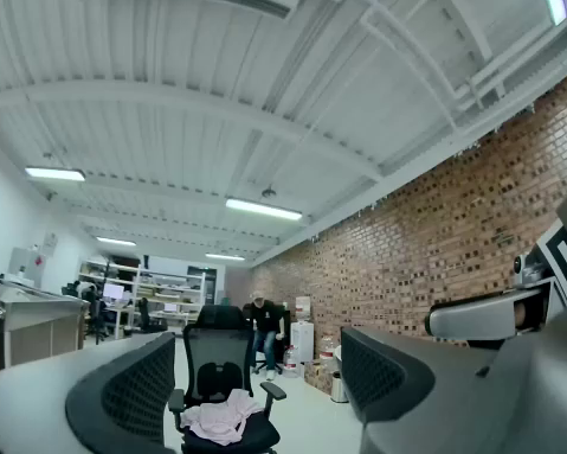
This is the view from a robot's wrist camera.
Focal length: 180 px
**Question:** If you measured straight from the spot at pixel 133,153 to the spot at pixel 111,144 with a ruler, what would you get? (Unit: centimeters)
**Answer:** 32.5

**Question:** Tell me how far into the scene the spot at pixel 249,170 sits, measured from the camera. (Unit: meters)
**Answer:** 2.452

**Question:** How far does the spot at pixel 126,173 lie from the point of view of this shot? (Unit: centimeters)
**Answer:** 217.2

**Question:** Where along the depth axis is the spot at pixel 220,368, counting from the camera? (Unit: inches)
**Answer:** 38.0

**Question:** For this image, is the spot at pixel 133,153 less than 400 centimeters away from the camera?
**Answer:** yes

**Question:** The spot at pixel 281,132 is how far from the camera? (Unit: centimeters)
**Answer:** 168.2

